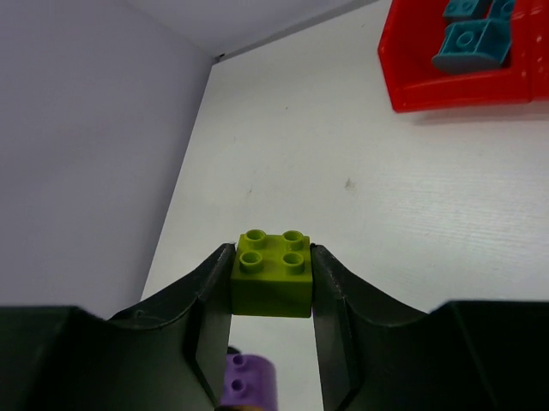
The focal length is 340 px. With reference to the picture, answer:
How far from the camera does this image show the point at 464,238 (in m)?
0.293

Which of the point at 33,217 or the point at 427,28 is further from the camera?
the point at 33,217

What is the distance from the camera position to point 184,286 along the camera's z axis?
95 mm

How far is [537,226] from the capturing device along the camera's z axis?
25.7 cm

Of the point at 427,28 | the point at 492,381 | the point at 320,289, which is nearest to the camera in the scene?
the point at 492,381

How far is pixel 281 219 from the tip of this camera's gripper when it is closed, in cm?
32.4

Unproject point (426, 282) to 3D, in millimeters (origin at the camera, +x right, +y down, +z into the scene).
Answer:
(142, 72, 307)

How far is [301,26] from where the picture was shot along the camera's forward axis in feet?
1.912

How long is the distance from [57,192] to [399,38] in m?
0.662

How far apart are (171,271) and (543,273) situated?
1.930 ft

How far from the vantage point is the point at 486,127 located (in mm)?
304

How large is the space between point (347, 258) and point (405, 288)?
7.4 centimetres

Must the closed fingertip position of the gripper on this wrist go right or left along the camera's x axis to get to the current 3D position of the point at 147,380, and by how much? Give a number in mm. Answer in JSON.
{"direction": "left", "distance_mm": 21}

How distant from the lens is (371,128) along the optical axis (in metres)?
0.401

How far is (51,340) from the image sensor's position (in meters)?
0.033

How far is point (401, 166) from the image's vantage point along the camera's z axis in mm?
357

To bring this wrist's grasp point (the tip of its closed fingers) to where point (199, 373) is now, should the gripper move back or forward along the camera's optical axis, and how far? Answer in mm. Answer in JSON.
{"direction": "back", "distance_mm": 71}

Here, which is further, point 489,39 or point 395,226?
point 395,226

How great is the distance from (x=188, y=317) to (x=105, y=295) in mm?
781

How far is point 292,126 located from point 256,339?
1.015ft

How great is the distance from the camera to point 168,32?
0.766m

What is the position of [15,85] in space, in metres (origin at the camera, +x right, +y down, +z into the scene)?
(-0.465, -0.217, 0.607)

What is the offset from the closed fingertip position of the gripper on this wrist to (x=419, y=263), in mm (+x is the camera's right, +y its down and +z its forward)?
(139, 35, 168)

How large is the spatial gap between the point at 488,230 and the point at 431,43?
0.663 ft

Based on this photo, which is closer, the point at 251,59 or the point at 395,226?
the point at 395,226

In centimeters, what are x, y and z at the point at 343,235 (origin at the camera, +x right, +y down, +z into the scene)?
(8.3, 3.6, 39.0)

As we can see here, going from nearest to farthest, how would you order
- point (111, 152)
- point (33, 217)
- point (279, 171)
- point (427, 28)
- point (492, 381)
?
point (492, 381) < point (427, 28) < point (279, 171) < point (33, 217) < point (111, 152)
